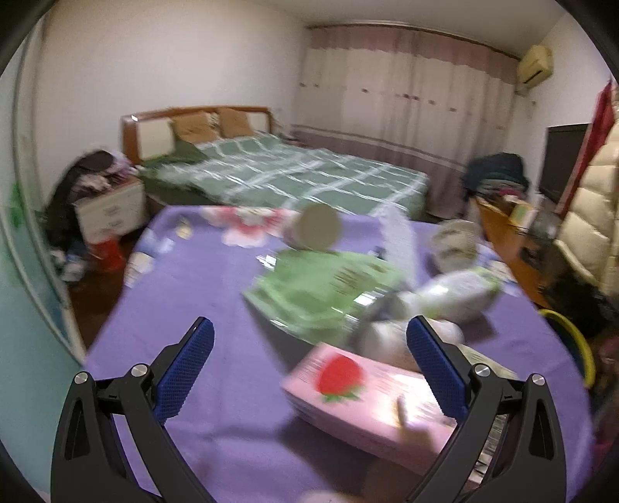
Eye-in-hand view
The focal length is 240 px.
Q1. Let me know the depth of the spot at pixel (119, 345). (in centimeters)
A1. 16.1 centimetres

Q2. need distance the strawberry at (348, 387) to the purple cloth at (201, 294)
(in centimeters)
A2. 18.5 centimetres

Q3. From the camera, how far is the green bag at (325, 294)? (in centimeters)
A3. 18.8 centimetres

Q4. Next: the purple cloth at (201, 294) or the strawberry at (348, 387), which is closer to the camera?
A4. the strawberry

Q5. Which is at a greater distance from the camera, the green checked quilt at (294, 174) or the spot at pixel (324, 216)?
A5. the green checked quilt at (294, 174)

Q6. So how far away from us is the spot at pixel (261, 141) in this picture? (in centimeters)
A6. 224.3 centimetres

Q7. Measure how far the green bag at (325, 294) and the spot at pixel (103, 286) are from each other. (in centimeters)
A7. 165.6 centimetres

